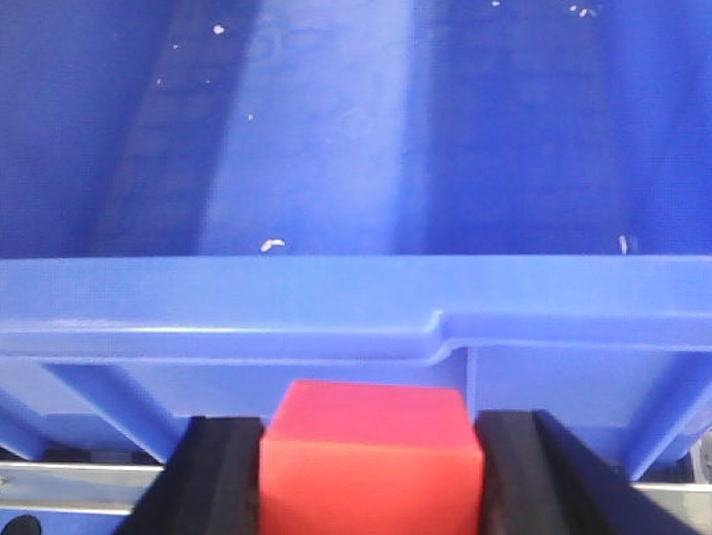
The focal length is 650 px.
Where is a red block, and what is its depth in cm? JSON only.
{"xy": [368, 494], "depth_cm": 9.7}
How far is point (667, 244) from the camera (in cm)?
30.5
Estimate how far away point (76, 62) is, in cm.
38.4
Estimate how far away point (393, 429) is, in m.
0.10
